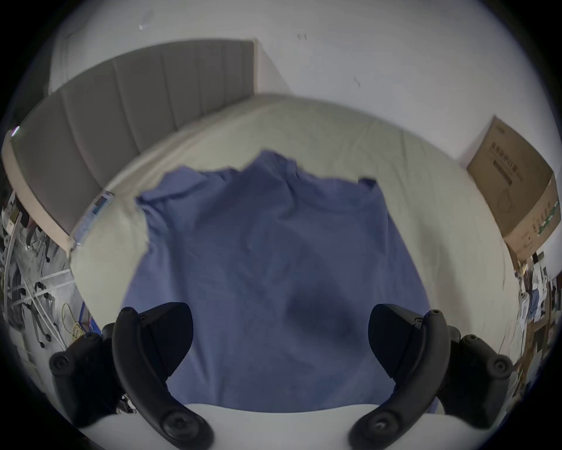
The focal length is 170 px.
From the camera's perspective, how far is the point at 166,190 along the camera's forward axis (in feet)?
0.82

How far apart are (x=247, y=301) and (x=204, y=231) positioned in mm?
110

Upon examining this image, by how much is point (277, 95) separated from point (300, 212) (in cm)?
79.7

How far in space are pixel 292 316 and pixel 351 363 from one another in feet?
0.28

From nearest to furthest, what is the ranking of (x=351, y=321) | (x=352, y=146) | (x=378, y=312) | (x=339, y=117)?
(x=378, y=312), (x=351, y=321), (x=352, y=146), (x=339, y=117)

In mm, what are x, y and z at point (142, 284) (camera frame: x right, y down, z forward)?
(-181, 77, 159)

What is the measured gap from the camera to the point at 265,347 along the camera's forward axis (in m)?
0.14

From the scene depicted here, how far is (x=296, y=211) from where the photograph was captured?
23.7 cm

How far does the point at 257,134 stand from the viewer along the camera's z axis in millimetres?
383

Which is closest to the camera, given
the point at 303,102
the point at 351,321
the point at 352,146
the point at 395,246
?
the point at 351,321

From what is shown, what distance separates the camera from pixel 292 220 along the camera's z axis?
8.90 inches

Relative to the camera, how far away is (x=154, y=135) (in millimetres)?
382

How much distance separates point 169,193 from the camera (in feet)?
0.80

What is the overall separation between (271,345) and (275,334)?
12 mm

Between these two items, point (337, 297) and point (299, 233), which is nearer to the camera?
point (337, 297)

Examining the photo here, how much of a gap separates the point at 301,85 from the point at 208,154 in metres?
0.81

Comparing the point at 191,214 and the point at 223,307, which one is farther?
the point at 191,214

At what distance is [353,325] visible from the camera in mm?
152

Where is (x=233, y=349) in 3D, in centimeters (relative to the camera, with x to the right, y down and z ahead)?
(-4.9, 12.6, 13.5)

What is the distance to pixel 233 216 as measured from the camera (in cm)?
22.4

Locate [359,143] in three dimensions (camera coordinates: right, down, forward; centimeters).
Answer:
(21.9, -23.1, 39.6)

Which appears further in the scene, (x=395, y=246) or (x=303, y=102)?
(x=303, y=102)

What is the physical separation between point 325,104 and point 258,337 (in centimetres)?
87.6
